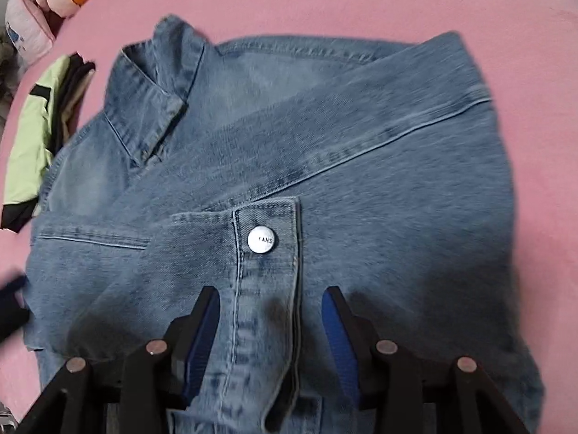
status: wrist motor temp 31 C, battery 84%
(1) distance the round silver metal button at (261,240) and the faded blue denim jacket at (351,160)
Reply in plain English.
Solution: Looks like 75 millimeters.
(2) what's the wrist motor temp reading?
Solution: 31 C
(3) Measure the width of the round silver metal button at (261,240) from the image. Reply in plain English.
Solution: Around 18 millimeters, I'd say.
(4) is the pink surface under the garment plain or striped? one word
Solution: Plain
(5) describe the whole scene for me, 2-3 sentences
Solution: A blue denim garment is spread and partly folded on a pink surface, with a round pale button on its cuff. Two dark gripper fingers reach in from the bottom, one on each side of the cuff. A lime green and black cloth item sits at the upper left.
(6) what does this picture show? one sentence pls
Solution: A gripper is positioned over a folded blue denim garment lying on a pink surface.
